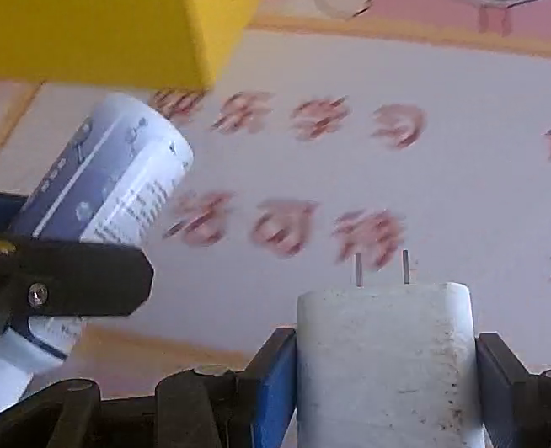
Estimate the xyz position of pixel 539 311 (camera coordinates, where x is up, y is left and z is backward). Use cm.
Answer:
(-3.4, -10.0, -22.5)

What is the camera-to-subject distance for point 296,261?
252mm

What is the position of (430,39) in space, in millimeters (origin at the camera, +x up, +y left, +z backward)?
(99, -81, -320)

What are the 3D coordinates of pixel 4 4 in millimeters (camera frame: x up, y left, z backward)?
(110, 144, -293)

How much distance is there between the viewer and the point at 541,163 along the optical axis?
264 mm

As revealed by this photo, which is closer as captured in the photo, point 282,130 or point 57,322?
point 57,322

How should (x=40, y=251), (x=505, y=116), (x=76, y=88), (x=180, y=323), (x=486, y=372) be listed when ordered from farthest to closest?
(x=76, y=88)
(x=505, y=116)
(x=180, y=323)
(x=40, y=251)
(x=486, y=372)

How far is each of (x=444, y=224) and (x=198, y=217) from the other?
10.4cm

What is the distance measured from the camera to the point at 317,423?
12.4 centimetres

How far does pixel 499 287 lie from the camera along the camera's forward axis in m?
0.23

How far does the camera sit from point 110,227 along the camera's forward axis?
164 mm

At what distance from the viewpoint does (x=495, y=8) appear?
0.33 m

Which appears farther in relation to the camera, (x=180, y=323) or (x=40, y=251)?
(x=180, y=323)

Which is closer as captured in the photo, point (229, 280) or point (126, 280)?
point (126, 280)

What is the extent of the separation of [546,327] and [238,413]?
0.532 ft

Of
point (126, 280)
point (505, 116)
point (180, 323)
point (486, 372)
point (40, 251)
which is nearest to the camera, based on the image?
point (486, 372)

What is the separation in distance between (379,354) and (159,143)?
0.276ft

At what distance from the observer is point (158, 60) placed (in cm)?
30.1

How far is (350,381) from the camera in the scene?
0.13 meters

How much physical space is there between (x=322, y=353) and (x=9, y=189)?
8.80 inches

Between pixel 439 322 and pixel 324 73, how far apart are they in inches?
8.24

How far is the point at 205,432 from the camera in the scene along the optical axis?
0.08 metres

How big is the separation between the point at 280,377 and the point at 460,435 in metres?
0.04
